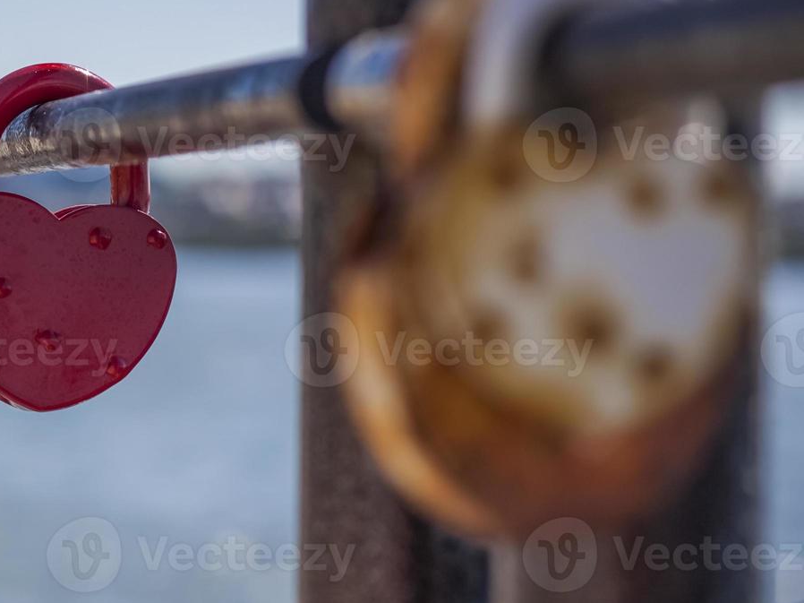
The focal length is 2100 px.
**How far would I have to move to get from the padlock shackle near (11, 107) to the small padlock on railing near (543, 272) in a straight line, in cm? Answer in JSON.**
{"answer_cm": 18.6}

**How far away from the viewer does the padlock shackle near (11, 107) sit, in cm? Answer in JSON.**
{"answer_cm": 44.3}

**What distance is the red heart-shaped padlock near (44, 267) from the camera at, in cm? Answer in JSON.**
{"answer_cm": 44.3}

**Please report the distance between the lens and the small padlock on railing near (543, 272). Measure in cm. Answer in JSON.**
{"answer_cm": 28.2}

